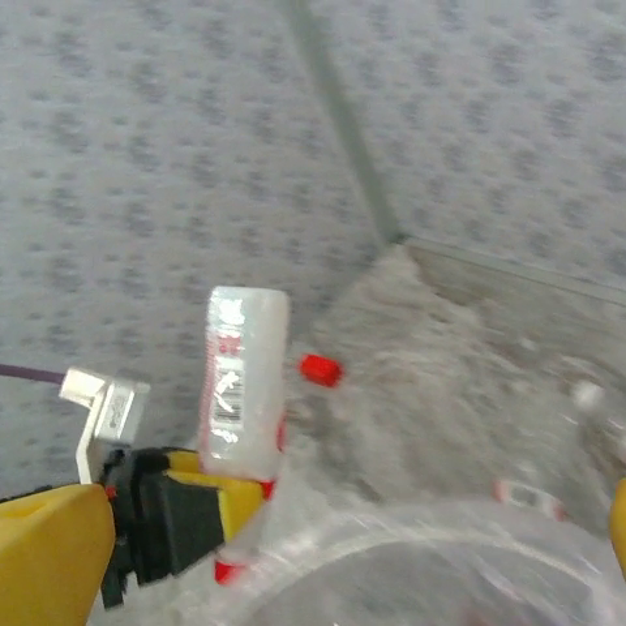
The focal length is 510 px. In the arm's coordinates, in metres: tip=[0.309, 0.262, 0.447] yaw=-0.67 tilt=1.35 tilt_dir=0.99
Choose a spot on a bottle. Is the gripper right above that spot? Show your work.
Bottle: pixel (243, 394)
Spot straight below the gripper: below the image
Offset right in the image ~ -0.130 m
Offset up in the image ~ 0.177 m
Image right, in the arm's axes = (cos(yaw), sin(yaw)) = (cos(-0.67), sin(-0.67)) = (0.784, -0.621)
Image up, in the arm's axes = (-sin(yaw), cos(yaw)) = (0.621, 0.784)
Move = offset right * image right + offset up * image up = -0.130 * (0.784, -0.621) + 0.177 * (0.621, 0.784) = (0.008, 0.219) m
Goal = tip + move = (0.309, 0.262) + (0.008, 0.219) = (0.317, 0.481) m
Length of the move = sqrt(0.008**2 + 0.219**2) = 0.219 m
Lined up (within 0.02 m)? 0.219 >= 0.02, so no
